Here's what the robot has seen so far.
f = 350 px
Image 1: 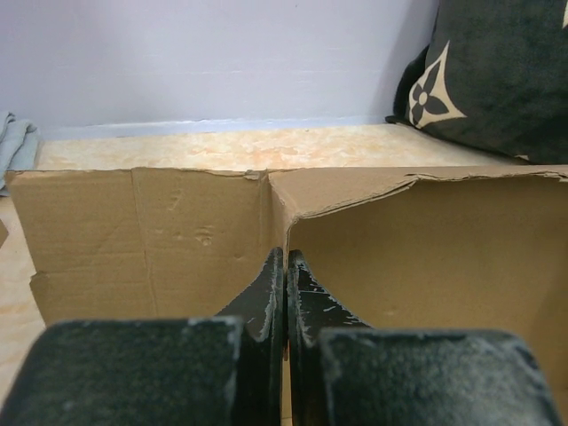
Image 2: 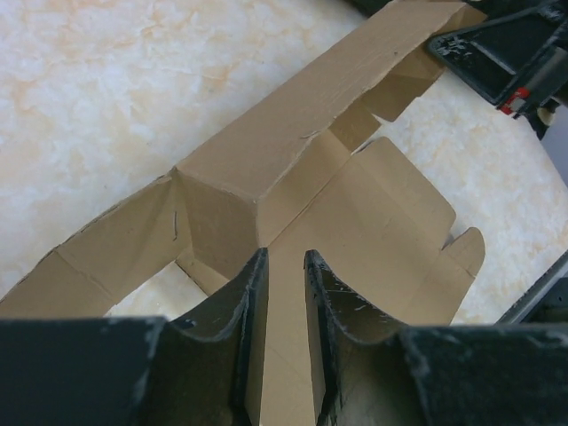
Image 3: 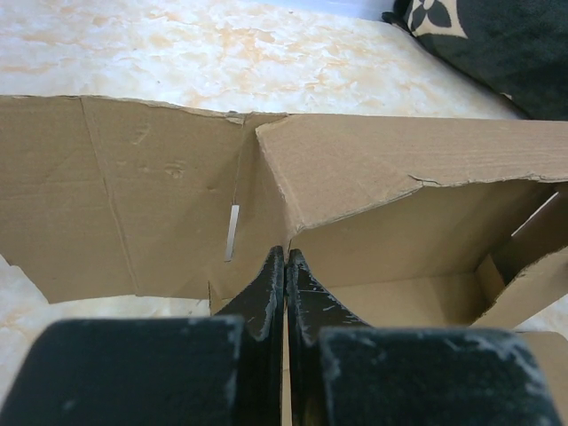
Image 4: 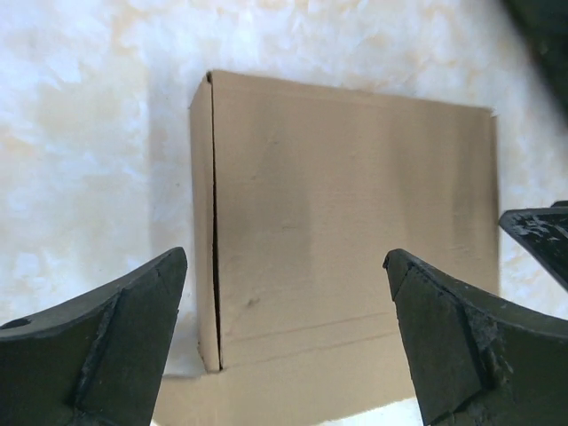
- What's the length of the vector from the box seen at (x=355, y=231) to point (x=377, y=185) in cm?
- Approx. 3.8 centimeters
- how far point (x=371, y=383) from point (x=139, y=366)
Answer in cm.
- Approx. 20.0 centimeters
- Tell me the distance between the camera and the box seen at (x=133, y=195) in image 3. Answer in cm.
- Approx. 18.1 centimeters
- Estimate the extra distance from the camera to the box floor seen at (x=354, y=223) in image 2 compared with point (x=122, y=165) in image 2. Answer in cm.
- Approx. 8.5 centimeters
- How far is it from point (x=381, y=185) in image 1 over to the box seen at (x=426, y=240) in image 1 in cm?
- Approx. 8.3 centimeters
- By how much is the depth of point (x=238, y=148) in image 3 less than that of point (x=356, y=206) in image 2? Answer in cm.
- 26.7 centimeters
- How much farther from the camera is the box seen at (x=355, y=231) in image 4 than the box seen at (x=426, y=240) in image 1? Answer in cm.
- 4.0 centimeters
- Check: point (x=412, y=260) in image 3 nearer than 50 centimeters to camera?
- Yes
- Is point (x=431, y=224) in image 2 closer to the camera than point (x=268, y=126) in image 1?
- Yes
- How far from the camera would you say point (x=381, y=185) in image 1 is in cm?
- Approx. 14.1 centimeters
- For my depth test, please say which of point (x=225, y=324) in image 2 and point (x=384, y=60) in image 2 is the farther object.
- Point (x=384, y=60) in image 2
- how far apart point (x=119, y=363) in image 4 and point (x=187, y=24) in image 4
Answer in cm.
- Approx. 25.0 centimeters
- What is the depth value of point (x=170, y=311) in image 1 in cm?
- Approx. 19.1 centimeters
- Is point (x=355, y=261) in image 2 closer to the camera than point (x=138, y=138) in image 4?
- No
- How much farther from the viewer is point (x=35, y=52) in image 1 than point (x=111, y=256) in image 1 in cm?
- Approx. 31.4 centimeters
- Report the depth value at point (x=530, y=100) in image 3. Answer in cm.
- Approx. 47.4 centimeters
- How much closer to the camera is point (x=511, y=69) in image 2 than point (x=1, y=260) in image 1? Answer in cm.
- 8.5 centimeters
